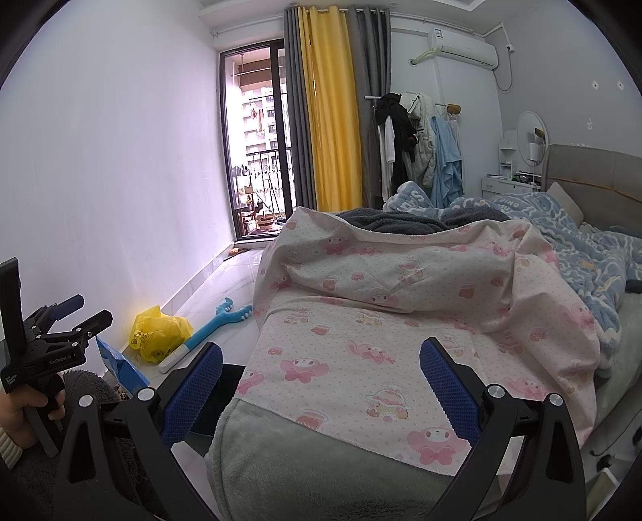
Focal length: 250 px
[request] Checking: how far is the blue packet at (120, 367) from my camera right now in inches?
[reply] 21.5 inches
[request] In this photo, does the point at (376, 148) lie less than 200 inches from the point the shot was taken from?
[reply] yes
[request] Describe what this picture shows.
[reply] A bedroom with an unmade bed under a pink patterned cover, clothes on a rack and an open balcony door, seen past the black jaws of a gripper.
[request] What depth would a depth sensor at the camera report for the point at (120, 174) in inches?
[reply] 34.9 inches
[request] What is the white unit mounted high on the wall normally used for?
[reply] Cooling or heating the room
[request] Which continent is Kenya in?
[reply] Kenya is in Africa.
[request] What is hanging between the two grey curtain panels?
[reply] A yellow curtain
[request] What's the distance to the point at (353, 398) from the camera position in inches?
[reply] 10.7 inches
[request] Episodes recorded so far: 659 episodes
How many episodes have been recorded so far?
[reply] So far, 659 episodes have been recorded.
